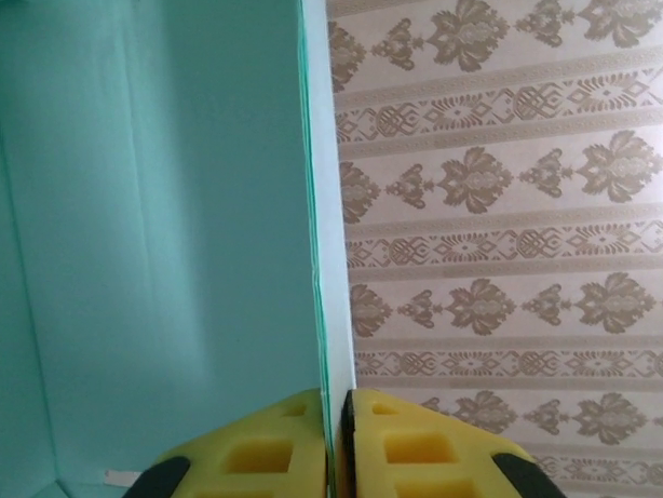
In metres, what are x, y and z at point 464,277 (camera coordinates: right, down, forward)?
(0.148, 0.031, 0.466)

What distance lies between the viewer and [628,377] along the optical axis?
45.5 centimetres

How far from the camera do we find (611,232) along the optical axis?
1.377 ft

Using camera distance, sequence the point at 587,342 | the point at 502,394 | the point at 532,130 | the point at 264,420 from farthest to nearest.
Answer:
the point at 502,394
the point at 587,342
the point at 532,130
the point at 264,420

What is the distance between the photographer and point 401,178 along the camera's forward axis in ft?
1.482

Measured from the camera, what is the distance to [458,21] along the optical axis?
399 millimetres

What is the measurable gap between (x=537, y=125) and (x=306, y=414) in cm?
41.9

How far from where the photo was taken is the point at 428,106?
426mm

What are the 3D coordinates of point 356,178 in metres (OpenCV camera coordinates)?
(0.028, -0.077, 0.461)

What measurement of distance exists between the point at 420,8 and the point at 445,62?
2.21 inches

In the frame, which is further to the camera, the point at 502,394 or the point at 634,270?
the point at 502,394

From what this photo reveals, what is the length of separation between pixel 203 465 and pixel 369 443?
0.083 feet

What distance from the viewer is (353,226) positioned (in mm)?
478

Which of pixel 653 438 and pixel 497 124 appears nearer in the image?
pixel 497 124

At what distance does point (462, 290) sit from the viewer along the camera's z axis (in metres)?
0.471

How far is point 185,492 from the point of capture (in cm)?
5.5

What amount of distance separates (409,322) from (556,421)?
20.8 cm

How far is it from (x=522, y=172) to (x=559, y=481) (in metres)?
0.381

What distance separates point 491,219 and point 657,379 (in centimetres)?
25.1

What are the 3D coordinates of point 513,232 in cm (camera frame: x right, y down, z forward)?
(19.1, -1.7, 44.1)

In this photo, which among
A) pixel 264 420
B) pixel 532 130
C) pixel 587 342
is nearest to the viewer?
pixel 264 420

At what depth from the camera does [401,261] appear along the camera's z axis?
477mm
